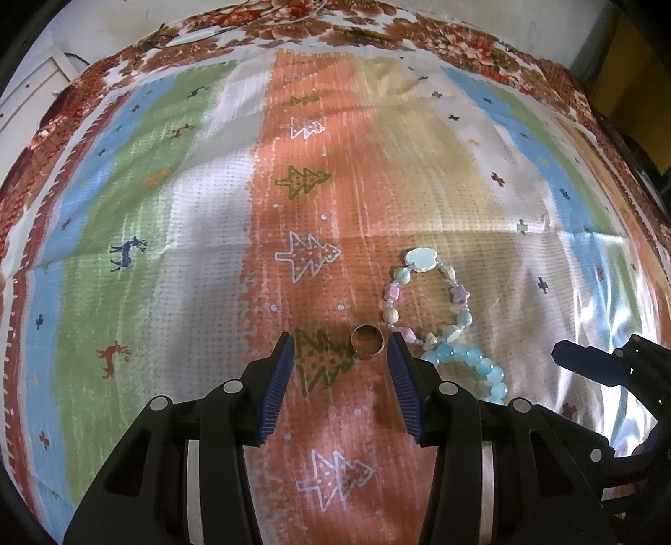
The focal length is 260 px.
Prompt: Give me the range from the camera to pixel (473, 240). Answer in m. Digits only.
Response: 0.180

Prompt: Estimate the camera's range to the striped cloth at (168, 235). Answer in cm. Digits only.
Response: 15.7

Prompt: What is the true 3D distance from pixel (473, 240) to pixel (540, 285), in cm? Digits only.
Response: 7.5

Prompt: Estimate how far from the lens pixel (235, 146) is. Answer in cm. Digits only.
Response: 20.0

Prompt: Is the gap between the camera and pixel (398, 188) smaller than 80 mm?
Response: No.

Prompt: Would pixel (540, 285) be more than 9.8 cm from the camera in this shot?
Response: Yes.

